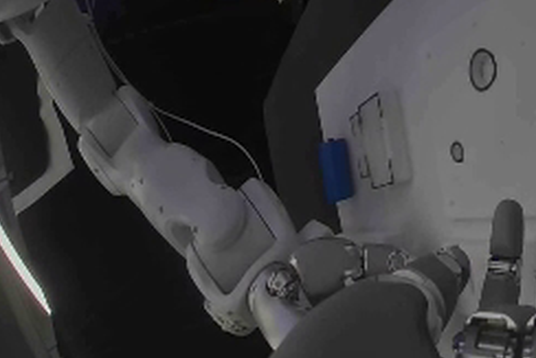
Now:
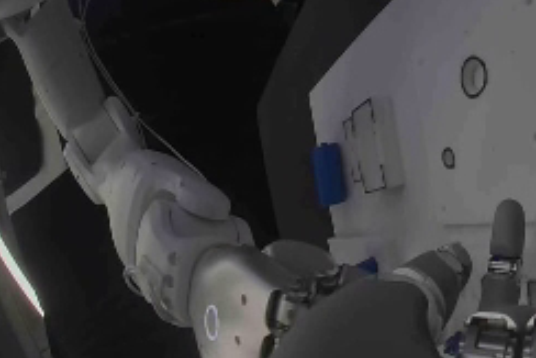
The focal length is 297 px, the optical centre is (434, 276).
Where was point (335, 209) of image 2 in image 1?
[341, 205]
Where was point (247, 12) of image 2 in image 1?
[251, 9]
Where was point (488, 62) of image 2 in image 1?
[497, 54]
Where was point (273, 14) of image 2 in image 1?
[278, 11]
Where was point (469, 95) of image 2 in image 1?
[477, 88]
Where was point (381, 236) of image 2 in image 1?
[388, 231]
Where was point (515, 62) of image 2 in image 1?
[524, 54]
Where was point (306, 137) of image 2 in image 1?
[312, 133]
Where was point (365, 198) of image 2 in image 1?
[373, 194]
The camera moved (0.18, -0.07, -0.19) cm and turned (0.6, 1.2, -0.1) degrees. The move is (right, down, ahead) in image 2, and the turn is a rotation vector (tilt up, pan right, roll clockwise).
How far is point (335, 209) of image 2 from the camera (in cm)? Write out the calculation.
In image 1: (341, 205)
Lens distortion: too large to triangulate
Estimated depth: about 37.5 cm
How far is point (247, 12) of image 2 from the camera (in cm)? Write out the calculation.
In image 1: (251, 9)
Lens distortion: too large to triangulate
Estimated depth: about 85.6 cm
